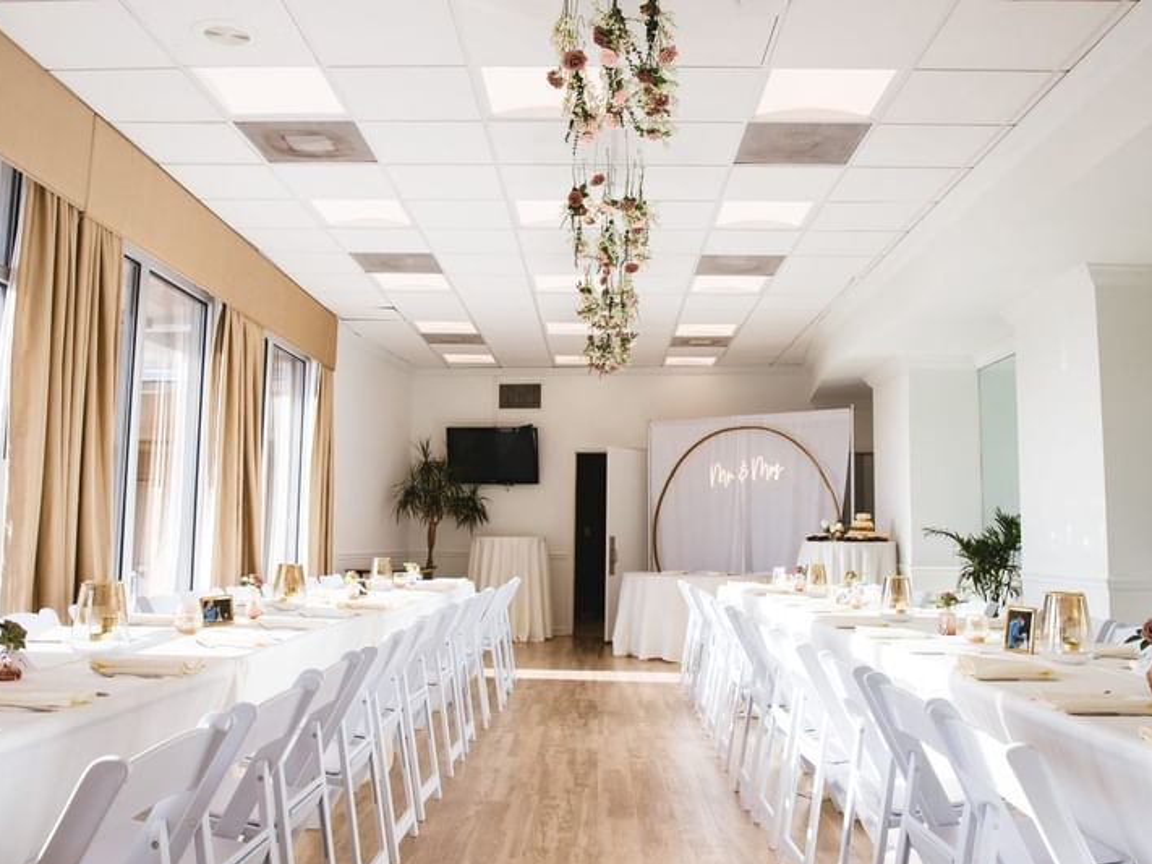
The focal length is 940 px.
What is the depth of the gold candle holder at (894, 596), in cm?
460.9
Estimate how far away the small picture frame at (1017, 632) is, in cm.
321.3
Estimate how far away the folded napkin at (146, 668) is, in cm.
250.0
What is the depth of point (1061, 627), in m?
3.062
